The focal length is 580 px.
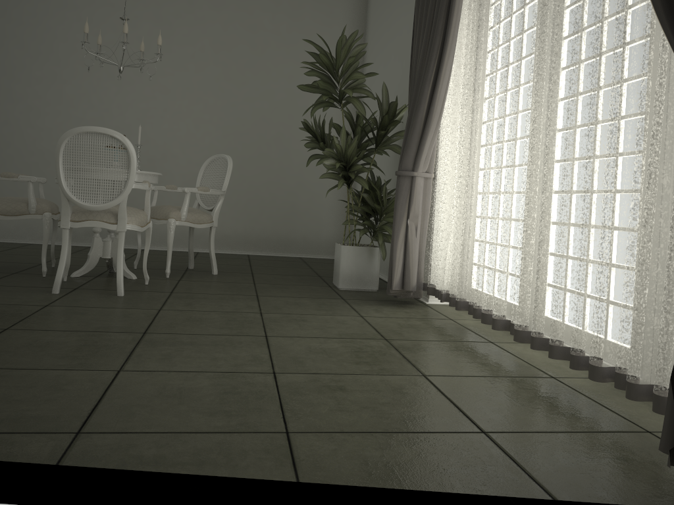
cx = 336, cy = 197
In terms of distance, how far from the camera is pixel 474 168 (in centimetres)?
346

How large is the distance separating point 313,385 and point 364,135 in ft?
10.4

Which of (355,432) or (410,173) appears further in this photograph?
(410,173)

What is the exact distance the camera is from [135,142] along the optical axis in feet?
22.2

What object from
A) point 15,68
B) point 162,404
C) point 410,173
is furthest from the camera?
point 15,68

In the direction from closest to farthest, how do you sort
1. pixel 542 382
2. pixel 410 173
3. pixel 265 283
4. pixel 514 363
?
pixel 542 382 < pixel 514 363 < pixel 410 173 < pixel 265 283

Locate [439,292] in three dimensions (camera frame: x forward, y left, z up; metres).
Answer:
(3.83, -0.67, -0.63)

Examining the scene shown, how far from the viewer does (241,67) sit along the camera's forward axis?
699 centimetres

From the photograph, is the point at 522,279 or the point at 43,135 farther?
the point at 43,135

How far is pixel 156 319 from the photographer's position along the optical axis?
310cm

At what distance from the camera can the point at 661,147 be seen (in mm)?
1902

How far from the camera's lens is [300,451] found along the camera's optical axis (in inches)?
62.7

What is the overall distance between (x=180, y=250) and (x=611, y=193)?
18.3 ft

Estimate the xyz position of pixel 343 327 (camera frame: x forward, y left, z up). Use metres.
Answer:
(3.24, -0.03, -0.72)

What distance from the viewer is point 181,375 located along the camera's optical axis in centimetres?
218

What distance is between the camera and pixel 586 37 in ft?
7.98

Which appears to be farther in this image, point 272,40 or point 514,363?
point 272,40

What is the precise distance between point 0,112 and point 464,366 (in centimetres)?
611

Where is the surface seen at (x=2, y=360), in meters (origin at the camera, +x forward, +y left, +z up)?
(2.22, 1.28, -0.62)

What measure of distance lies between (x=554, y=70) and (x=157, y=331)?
222 cm

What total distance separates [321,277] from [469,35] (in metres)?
2.57

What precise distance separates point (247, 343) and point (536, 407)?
51.4 inches

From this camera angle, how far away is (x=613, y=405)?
7.15ft
